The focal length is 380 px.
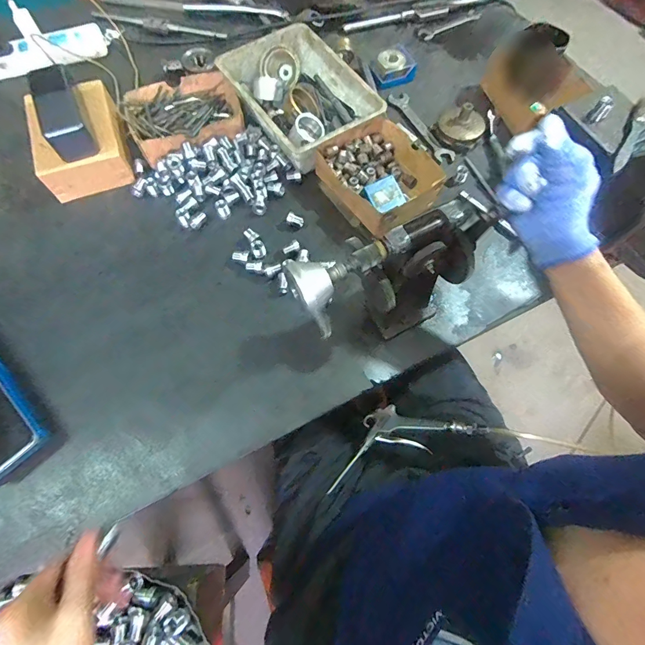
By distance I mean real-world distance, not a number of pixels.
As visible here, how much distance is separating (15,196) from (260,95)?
0.42m

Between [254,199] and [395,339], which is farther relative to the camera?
[254,199]

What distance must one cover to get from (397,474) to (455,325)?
0.728 feet

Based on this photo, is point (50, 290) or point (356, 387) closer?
point (356, 387)

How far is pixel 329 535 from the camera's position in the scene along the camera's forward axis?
495mm

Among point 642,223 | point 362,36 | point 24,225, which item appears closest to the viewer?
point 642,223

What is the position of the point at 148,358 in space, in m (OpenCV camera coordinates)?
(-0.225, 0.046, 0.488)

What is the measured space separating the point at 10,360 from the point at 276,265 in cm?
35.4

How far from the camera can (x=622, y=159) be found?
47.0 cm

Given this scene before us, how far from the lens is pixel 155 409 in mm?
460

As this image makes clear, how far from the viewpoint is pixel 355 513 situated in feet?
1.65

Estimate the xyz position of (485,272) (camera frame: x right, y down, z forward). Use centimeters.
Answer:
(23.6, -7.3, 54.8)

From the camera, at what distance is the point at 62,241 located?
0.56 meters

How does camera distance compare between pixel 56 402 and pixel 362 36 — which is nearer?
pixel 56 402

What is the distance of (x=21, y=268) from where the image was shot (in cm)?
53.6

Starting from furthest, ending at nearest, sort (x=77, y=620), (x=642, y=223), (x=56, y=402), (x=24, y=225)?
(x=24, y=225) > (x=642, y=223) > (x=56, y=402) > (x=77, y=620)

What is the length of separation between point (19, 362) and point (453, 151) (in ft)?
2.30

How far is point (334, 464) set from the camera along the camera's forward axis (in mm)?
555

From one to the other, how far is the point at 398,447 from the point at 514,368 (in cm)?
74.2

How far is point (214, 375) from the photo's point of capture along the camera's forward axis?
0.48 metres

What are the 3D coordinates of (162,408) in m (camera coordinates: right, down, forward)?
(-0.196, 0.105, 0.462)

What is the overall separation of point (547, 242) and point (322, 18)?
686 millimetres

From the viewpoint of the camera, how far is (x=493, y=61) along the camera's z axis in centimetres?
60.4
